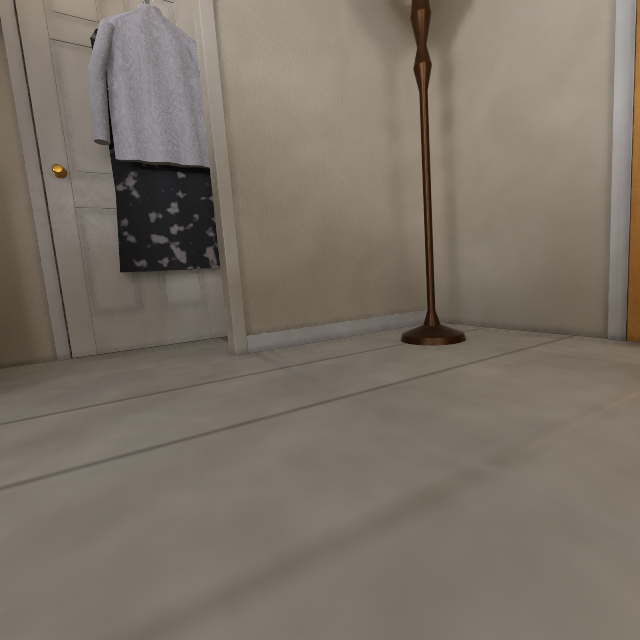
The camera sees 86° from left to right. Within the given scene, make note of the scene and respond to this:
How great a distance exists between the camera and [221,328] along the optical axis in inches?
84.18

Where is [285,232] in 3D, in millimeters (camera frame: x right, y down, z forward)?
(-168, -425, 1651)

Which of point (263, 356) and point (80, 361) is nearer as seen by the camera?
point (263, 356)

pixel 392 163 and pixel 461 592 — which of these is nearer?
pixel 461 592

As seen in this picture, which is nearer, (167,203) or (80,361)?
(80,361)

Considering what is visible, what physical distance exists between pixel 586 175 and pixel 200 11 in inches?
66.89

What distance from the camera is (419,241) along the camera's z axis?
2064mm

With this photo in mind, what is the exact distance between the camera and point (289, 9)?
5.206 ft

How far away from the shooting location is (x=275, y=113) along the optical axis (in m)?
1.59

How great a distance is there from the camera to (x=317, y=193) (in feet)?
5.64

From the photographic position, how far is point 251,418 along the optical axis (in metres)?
0.82

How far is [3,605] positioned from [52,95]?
2.16 meters

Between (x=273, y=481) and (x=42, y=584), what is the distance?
29.2 cm

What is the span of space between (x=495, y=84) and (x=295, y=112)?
38.03 inches

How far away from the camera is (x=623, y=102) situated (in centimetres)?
121.8

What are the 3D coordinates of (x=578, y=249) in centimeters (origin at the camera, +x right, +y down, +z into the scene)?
(107.0, -29.2, 140.7)

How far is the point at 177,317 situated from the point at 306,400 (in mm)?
1385

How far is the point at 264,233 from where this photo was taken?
5.255 ft

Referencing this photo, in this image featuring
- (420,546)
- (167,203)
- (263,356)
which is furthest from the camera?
(167,203)

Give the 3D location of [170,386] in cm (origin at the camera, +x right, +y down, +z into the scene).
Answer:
(-50.2, 22.3, 114.3)

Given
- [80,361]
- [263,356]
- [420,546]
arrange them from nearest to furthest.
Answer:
1. [420,546]
2. [263,356]
3. [80,361]

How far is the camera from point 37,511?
51.6 cm

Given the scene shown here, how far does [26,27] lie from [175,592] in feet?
7.97
